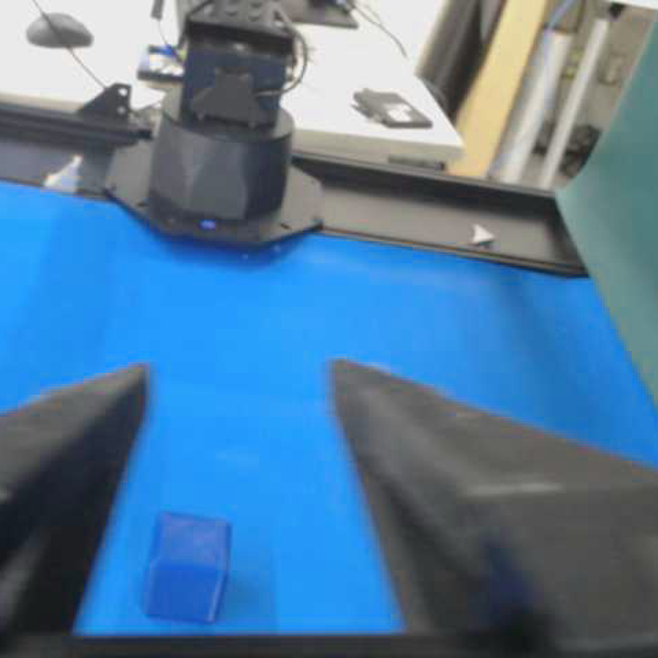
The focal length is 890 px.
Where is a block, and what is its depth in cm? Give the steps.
Location: (187, 565)
Opposite edges: (179, 622), (195, 517)
Span in the image = sqrt((195 - 179)^2 + (622 - 517)^2) = 106 px
Actual span ≈ 5.2 cm
Distance = focal length * actual span / span in the image = 890 * 5.2 / 106 = 43.7 cm
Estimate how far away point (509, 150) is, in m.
2.681
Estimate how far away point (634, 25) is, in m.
2.888
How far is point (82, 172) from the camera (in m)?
0.850
